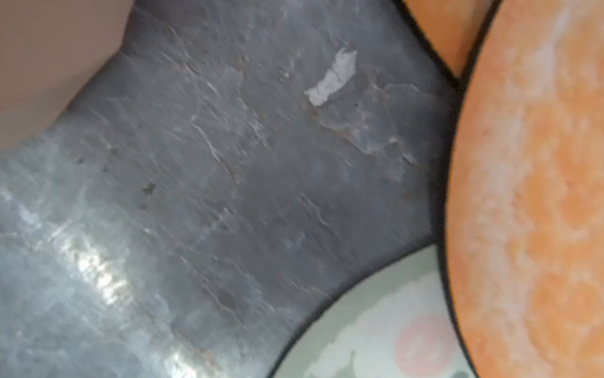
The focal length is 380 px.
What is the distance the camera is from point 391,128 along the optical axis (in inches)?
4.54

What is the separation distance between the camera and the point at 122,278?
0.360 ft

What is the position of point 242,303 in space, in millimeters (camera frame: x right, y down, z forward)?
(-19, 33, 117)

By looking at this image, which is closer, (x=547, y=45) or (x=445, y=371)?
(x=547, y=45)

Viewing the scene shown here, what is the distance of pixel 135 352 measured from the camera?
11.4 cm

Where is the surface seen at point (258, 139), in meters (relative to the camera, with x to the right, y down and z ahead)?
(-0.013, -0.014, 0.111)

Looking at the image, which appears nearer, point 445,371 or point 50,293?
point 50,293

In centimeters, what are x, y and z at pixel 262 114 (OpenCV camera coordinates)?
(-1.2, -2.0, 11.0)

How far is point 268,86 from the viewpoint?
0.109m

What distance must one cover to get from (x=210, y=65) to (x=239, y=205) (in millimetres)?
38

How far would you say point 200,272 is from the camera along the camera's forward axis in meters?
0.114

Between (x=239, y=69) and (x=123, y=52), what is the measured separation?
0.031 m

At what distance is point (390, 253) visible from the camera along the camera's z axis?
0.122 m

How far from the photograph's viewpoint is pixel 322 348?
0.122m

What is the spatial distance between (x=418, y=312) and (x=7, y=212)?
0.126 m

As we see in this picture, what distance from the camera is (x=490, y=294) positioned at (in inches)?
4.70

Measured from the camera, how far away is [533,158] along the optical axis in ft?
0.379

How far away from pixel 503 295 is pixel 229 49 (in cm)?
10.8

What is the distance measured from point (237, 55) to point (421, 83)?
55 millimetres

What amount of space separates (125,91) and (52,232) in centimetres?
4.2
